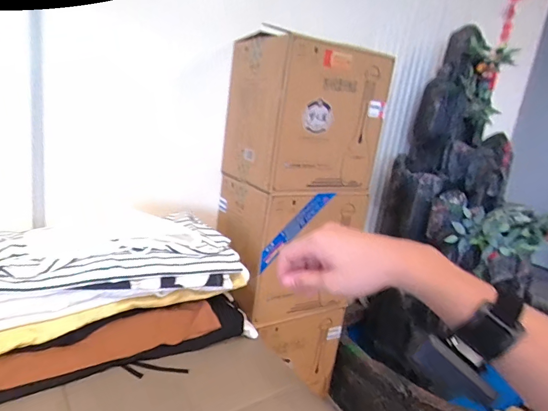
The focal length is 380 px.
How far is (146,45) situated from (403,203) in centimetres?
130.4

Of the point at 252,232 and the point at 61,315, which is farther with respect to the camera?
the point at 252,232

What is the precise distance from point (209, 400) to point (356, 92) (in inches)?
33.22

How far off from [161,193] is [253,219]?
18.97 inches

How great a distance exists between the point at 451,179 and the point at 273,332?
2.699 ft

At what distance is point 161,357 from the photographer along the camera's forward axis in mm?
692

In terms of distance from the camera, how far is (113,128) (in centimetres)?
136.4

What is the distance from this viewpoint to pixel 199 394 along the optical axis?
649mm

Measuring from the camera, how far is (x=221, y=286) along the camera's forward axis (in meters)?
0.782

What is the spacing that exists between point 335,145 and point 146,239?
58.9 centimetres

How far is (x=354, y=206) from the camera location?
1.162 metres

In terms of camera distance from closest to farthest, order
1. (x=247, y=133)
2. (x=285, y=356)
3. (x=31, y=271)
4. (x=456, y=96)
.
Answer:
(x=31, y=271) → (x=247, y=133) → (x=285, y=356) → (x=456, y=96)

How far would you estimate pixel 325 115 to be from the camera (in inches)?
40.24

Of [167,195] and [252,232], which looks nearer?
[252,232]

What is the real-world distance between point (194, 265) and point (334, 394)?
36.35 inches

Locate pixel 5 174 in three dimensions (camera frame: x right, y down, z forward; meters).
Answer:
(-0.658, -0.077, 0.881)

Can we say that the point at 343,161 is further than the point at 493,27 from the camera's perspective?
No

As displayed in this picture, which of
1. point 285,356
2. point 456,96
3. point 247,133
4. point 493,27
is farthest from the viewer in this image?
point 493,27

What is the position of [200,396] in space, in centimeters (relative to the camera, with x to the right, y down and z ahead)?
(-12.6, 32.7, 64.6)

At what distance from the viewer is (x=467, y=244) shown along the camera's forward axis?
126.1cm

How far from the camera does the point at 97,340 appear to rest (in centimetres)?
64.6

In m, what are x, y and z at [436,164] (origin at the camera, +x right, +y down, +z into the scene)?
(0.594, -0.152, 1.468)

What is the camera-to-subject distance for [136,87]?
4.699 ft
